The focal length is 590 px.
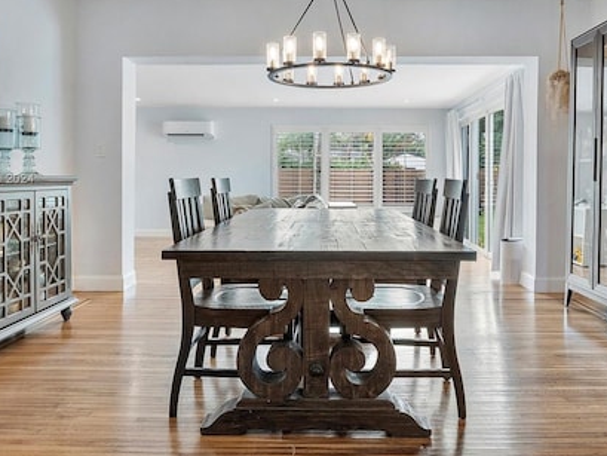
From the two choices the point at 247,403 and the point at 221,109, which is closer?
the point at 247,403

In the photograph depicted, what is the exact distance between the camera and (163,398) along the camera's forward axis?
8.58 ft

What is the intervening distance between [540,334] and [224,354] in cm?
189

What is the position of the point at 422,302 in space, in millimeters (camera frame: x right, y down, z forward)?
(494, 304, 2463)

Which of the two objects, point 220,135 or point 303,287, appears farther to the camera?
point 220,135

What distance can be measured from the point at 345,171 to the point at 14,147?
712cm

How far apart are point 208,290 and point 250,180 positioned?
747 cm

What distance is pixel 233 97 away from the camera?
8.83 meters

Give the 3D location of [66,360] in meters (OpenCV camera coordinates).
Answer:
(-1.23, 0.68, 3.16)

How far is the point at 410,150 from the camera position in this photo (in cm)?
1026

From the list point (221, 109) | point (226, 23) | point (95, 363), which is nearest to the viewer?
point (95, 363)

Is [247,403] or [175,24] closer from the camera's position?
[247,403]

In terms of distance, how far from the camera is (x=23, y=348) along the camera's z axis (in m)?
3.39

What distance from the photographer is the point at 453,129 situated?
948cm

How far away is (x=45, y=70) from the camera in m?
4.40

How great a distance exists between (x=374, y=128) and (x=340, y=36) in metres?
5.47

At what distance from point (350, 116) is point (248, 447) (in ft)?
28.0

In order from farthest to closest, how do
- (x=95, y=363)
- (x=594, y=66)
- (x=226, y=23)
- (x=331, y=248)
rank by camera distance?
(x=226, y=23) > (x=594, y=66) > (x=95, y=363) > (x=331, y=248)

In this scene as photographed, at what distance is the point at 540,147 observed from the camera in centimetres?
480

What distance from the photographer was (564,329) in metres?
3.72

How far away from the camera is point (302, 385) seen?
2363 millimetres

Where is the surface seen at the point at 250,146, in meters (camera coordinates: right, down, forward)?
(-0.92, -1.42, 10.12)

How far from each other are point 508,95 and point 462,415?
14.2 ft
